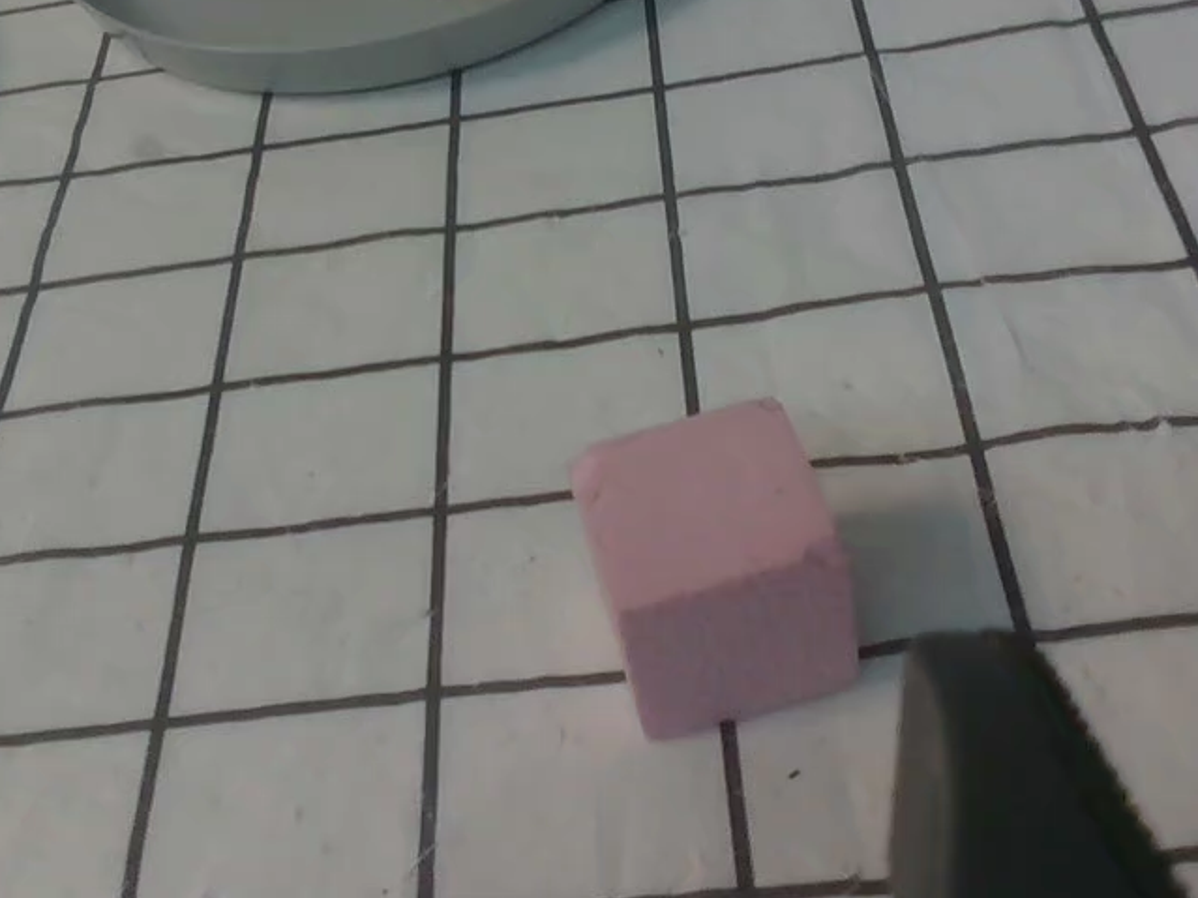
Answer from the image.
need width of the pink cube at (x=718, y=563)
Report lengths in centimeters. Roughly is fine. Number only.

3

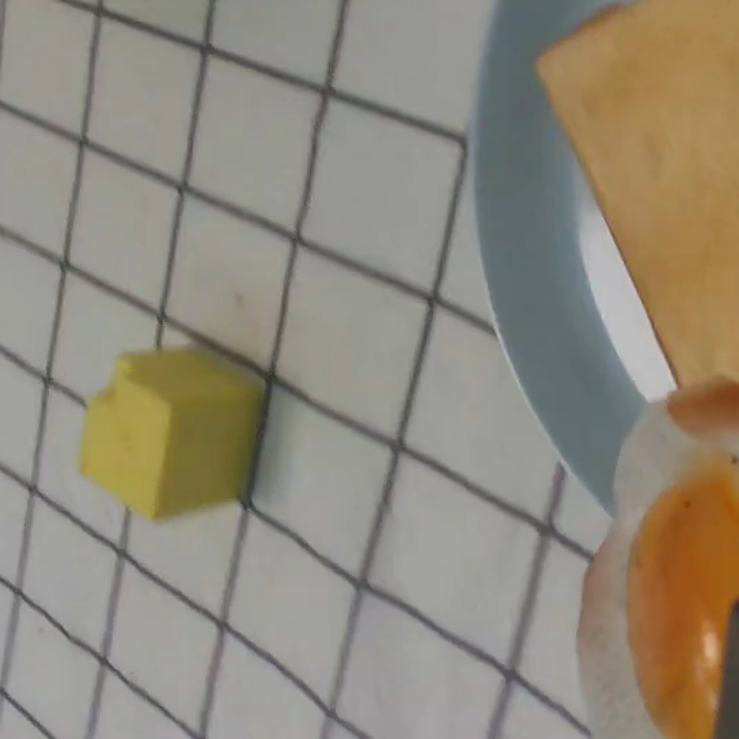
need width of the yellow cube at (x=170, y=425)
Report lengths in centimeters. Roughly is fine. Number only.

5

